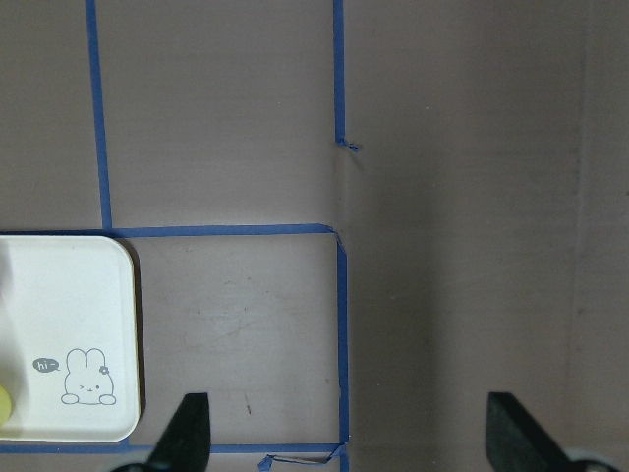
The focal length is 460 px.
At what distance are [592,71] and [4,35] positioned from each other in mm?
577

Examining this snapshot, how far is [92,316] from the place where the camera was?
18.79 inches

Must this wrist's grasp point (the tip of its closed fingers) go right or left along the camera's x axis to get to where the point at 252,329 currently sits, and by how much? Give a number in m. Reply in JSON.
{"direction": "left", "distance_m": 0.081}

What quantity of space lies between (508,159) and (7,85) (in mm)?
504

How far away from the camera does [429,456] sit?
1.619 feet

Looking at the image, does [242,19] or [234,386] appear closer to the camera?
[242,19]

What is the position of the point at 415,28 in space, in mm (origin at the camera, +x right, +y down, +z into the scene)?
(95, -202, 439)

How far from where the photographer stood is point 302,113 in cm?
45.0

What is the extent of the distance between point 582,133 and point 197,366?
45.8 cm

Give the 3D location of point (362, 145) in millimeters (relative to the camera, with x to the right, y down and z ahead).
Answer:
(45, -92, 453)

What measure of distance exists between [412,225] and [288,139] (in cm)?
15.2

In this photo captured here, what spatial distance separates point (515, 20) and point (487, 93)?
2.87 inches

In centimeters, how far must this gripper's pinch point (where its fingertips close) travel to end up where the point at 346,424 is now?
36.0

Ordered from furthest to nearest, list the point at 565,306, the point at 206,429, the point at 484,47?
the point at 565,306
the point at 484,47
the point at 206,429

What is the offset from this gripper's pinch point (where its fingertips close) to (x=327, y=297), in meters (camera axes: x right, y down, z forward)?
(-0.001, 0.004, 0.313)

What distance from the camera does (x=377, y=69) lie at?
0.444 m

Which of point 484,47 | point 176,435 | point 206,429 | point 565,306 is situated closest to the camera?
point 176,435

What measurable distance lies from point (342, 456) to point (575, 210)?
35.4cm

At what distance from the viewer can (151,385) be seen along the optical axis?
19.20 inches

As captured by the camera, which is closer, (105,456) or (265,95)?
(265,95)

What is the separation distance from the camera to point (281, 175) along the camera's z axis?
0.458 metres

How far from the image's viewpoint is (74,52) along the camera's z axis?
44.7 cm

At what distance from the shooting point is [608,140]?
1.474 feet

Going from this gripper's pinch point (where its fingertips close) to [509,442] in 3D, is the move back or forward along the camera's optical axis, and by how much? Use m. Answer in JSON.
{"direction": "back", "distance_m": 0.031}

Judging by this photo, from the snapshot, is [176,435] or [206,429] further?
[206,429]

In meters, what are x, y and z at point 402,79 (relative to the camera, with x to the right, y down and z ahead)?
(0.083, -0.155, 0.445)

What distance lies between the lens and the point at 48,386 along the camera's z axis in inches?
19.21
